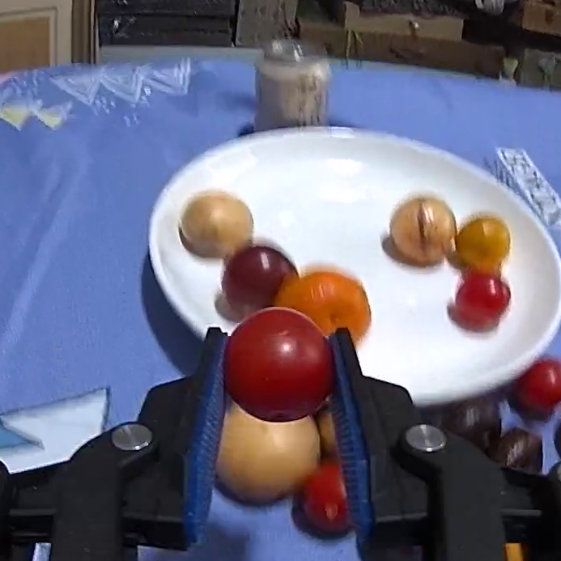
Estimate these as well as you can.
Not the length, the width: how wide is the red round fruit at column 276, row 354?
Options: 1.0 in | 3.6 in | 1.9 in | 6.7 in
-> 1.0 in
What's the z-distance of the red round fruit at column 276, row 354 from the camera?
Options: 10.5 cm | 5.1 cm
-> 10.5 cm
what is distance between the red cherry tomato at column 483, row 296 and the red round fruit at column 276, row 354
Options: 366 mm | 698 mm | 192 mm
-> 192 mm
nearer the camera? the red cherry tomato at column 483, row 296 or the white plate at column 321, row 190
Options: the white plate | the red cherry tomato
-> the red cherry tomato
